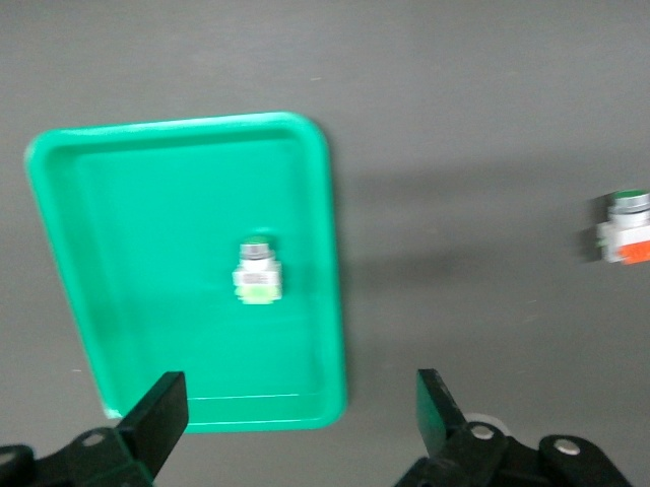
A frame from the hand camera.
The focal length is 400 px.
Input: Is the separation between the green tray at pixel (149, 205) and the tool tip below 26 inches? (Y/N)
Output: Y.
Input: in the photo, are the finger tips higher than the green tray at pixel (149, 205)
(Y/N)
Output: N.
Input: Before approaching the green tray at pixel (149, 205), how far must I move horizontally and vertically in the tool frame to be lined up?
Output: Left: 6.4 inches, up: 3.3 inches.
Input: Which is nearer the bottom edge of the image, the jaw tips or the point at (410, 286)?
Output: The jaw tips.
